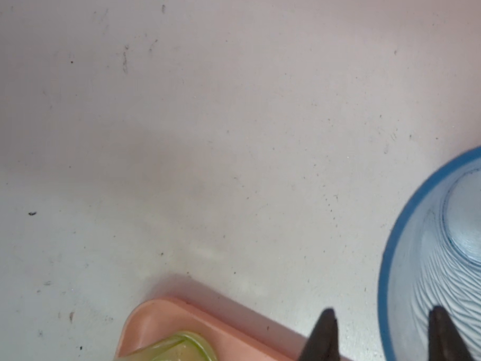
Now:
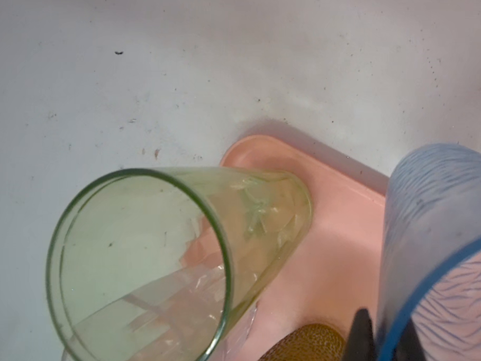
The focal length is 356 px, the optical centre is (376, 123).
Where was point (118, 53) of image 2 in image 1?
[31, 214]
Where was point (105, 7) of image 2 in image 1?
[18, 167]
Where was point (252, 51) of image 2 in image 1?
[151, 202]
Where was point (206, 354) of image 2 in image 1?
out of view
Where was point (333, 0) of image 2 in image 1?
[225, 140]
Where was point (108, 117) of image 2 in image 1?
[25, 280]
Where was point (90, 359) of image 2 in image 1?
out of view
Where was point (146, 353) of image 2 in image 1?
out of view
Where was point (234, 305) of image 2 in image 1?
out of view
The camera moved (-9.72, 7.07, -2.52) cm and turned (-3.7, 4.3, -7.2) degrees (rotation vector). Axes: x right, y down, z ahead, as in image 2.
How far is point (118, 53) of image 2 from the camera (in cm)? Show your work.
Match in image 1: (31, 214)
Lens distortion: small, but non-square pixels can throw off triangulation
Depth by eye ≈ 30.5 cm
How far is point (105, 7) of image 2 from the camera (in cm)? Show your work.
Match in image 1: (18, 167)
Lens distortion: small, but non-square pixels can throw off triangulation
Depth by eye ≈ 30.8 cm
